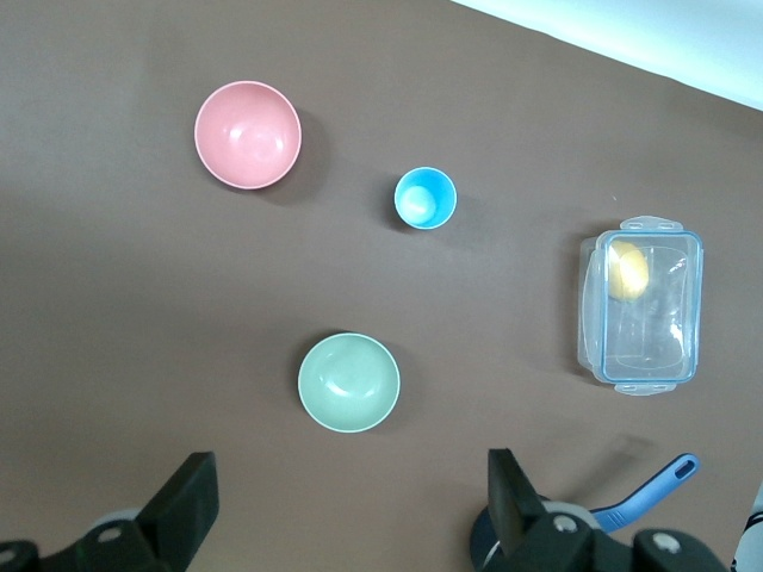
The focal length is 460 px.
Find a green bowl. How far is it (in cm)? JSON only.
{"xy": [348, 374], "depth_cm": 65.5}
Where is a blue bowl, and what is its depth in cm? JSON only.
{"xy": [425, 193], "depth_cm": 63.7}
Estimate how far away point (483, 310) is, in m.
0.661
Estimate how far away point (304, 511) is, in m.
0.670
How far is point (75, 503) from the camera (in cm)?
65.3
